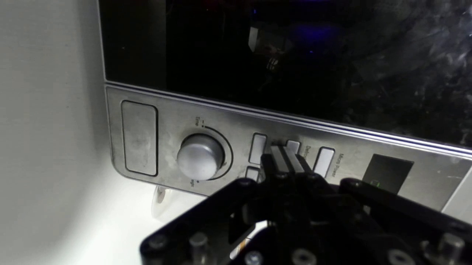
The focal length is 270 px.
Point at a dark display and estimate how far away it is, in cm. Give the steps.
Pixel: (388, 170)
Edges: (369, 163), (405, 178)
Span in the image = sqrt((405 - 369)^2 + (178 - 163)^2) = 39 px
Actual span: about 2.4 cm
Distance = focal length * actual span / span in the image = 270 * 2.4 / 39 = 16.6 cm
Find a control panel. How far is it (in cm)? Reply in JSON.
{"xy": [240, 126], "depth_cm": 18.2}
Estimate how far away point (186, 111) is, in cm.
18.8
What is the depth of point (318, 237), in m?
0.084
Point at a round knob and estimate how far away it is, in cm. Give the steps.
Pixel: (200, 157)
Edges: (190, 178), (210, 137)
Span in the image = sqrt((210 - 190)^2 + (178 - 137)^2) = 46 px
Actual span: about 3.4 cm
Distance = focal length * actual span / span in the image = 270 * 3.4 / 46 = 20.0 cm
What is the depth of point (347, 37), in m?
0.145
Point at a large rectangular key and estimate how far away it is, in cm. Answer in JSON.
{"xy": [139, 138], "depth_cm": 20.8}
